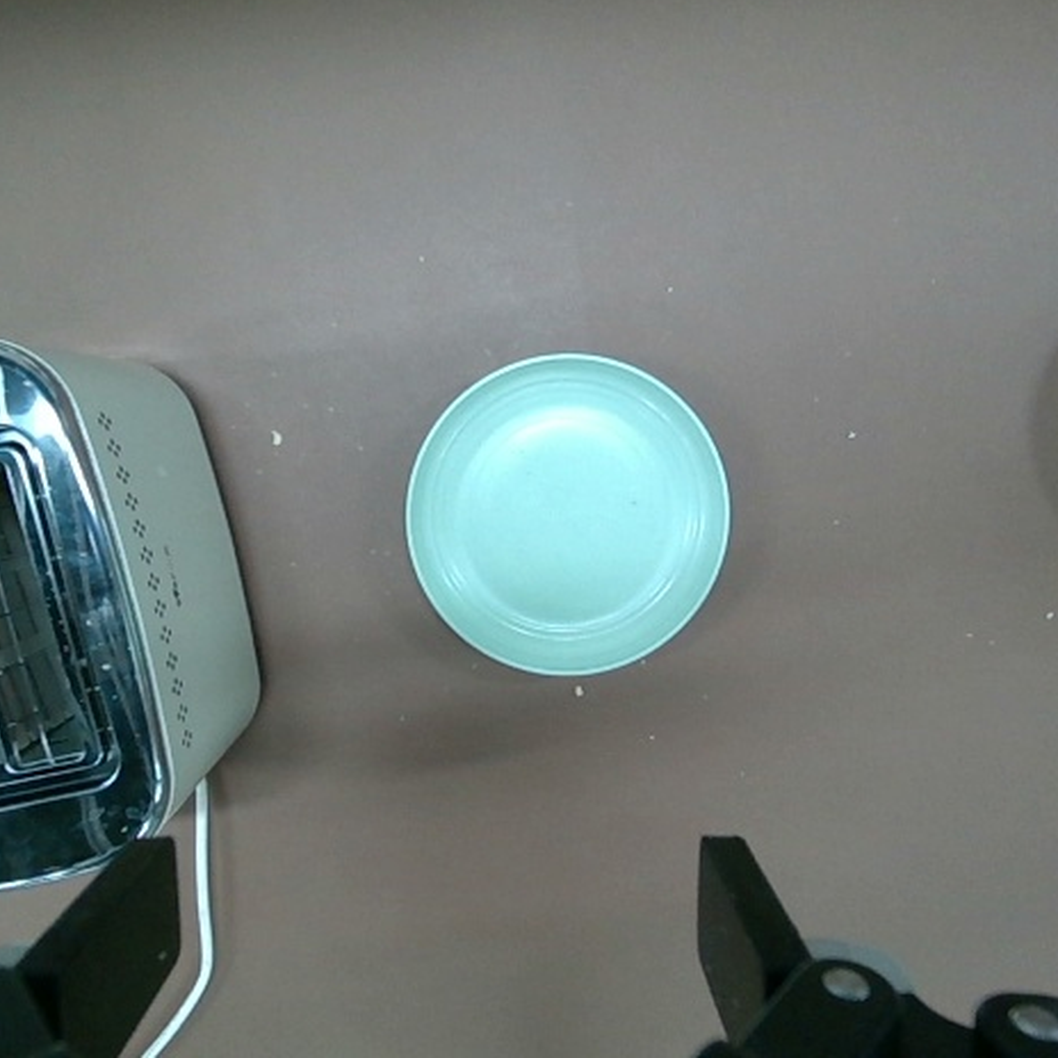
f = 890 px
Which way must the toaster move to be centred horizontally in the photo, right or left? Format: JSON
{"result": "right"}
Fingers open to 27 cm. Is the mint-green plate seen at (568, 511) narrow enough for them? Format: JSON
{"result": true}
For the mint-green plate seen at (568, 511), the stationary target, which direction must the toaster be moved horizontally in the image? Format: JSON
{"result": "right"}
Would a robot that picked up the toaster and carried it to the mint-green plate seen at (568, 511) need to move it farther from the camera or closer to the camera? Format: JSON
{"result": "farther"}
